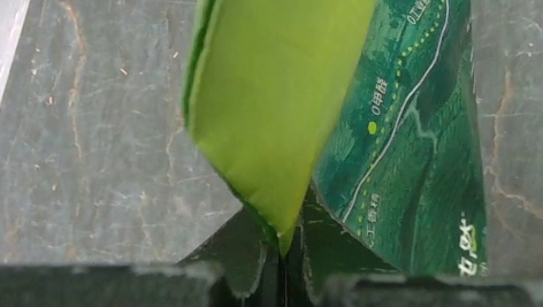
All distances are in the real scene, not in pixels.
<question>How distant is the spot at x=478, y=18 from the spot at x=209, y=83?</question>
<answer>29.7cm</answer>
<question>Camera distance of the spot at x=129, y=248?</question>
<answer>46.6cm</answer>
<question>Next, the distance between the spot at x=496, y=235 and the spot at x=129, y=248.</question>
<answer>31.4cm</answer>
